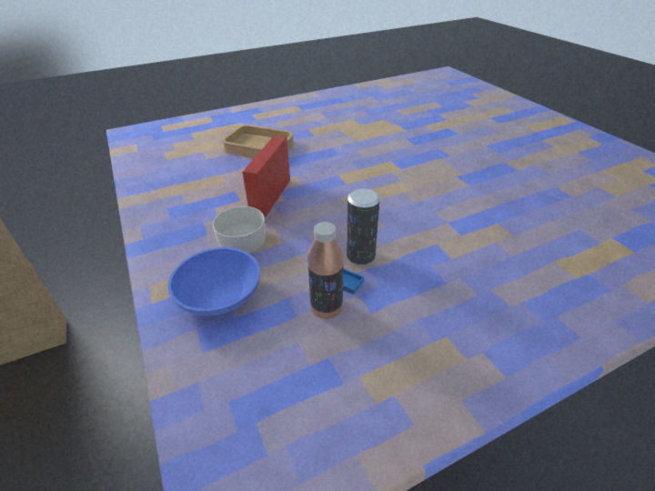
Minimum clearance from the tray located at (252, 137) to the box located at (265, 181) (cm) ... 9.0 cm
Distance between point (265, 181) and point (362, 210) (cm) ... 25.6 cm
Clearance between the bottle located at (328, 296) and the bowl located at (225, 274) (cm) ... 8.4 cm
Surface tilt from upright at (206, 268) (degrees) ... 50 deg
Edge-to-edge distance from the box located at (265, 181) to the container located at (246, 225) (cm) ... 2.4 cm
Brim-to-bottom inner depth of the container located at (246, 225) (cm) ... 4.0 cm
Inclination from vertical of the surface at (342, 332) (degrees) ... 90 deg
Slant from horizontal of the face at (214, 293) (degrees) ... 0 deg
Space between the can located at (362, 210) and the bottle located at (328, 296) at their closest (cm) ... 8.3 cm
